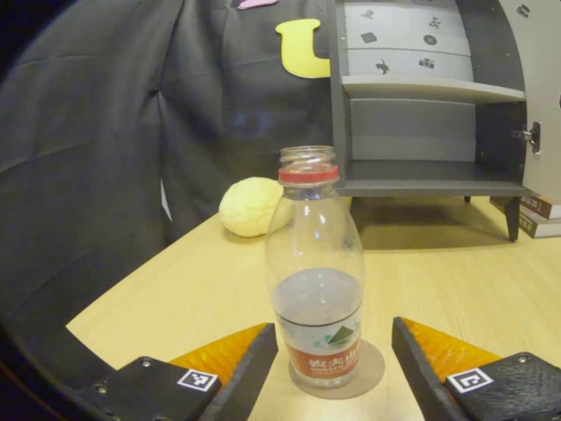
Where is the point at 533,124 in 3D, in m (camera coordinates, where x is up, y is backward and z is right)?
(0.170, -0.218, 0.414)

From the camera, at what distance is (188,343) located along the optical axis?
0.26 metres

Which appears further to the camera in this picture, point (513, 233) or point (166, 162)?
point (166, 162)

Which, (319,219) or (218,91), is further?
(218,91)

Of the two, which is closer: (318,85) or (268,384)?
(268,384)

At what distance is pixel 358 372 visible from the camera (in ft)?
0.62

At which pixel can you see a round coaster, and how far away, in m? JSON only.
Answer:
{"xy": [372, 379], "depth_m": 0.180}

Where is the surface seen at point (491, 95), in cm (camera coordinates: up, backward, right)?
(24.5, -27.2, 36.6)

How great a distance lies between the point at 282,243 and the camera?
0.14 metres

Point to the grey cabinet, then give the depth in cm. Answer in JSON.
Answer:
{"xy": [422, 177], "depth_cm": 40.9}

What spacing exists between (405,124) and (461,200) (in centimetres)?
31.5

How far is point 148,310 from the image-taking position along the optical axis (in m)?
0.33

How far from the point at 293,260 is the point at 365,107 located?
1.944 ft

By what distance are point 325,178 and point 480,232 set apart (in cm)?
50.1

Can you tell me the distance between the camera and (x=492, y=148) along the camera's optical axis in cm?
40.0

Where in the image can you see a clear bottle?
[315,268]

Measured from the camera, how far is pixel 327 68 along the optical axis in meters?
0.67

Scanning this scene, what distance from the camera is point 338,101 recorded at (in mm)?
350

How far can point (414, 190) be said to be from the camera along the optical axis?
1.150ft

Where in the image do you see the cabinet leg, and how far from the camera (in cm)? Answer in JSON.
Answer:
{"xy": [513, 218], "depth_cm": 32.0}

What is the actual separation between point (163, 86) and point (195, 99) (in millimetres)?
196
